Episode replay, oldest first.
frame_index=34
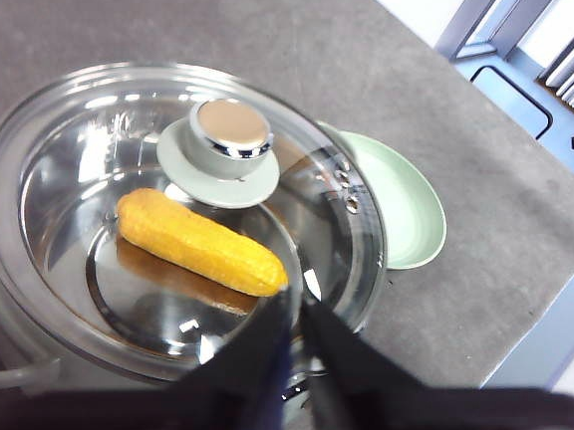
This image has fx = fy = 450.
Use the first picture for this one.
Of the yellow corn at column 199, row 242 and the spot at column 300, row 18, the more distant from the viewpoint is the spot at column 300, row 18.
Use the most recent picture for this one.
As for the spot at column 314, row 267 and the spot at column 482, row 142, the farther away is the spot at column 482, row 142.
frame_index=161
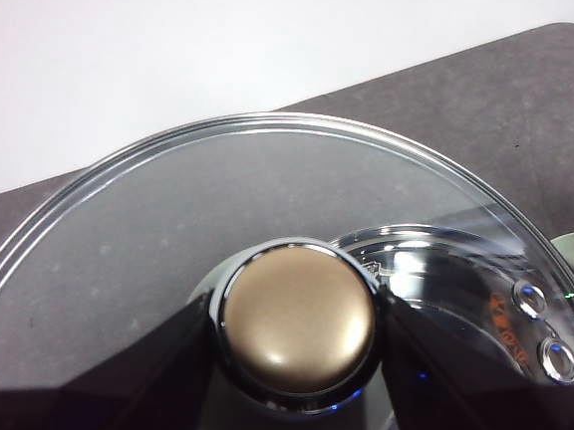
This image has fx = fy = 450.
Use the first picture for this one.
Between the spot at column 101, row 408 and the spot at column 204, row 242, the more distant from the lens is the spot at column 204, row 242.
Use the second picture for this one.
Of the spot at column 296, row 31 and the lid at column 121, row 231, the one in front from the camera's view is the lid at column 121, row 231.
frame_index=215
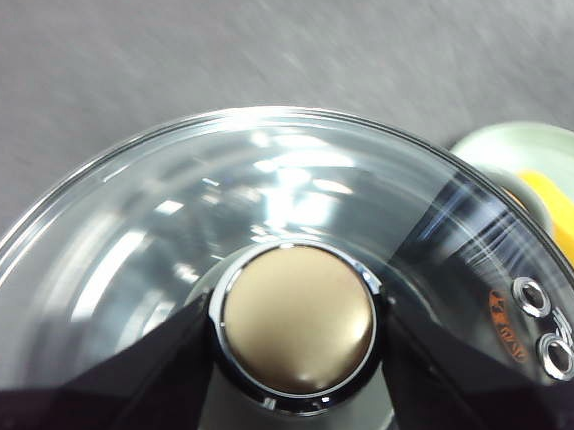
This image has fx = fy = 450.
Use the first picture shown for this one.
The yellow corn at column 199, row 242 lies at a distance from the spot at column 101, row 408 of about 25.7 centimeters.
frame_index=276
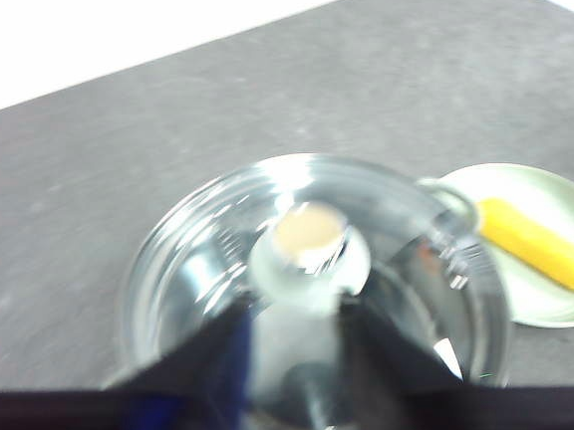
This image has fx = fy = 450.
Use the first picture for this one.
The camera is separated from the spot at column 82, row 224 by 30.7 centimeters.
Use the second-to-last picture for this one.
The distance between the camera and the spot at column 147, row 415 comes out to 8.1 centimeters.
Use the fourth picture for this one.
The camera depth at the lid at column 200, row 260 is 34.3 centimeters.
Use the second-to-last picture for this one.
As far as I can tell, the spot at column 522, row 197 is 26.5 centimeters from the camera.
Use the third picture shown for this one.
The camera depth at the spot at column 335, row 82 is 45.7 centimeters.
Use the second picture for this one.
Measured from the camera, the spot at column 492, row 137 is 68.8 centimeters away.
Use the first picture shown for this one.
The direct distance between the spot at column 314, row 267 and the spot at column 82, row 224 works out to 16.7 centimeters.
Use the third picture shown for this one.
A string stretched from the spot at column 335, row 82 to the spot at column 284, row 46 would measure 7.0 centimeters.
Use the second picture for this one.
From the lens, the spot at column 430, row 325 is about 10.3 centimeters away.
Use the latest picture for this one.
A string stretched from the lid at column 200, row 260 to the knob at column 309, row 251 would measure 13.2 centimeters.
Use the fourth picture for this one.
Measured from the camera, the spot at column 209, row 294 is 34.7 centimeters away.
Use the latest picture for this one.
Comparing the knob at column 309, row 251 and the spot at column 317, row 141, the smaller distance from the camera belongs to the knob at column 309, row 251.
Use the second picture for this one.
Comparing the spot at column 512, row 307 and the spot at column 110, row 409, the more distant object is the spot at column 512, row 307.
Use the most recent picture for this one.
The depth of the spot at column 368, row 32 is 75.0 centimeters.
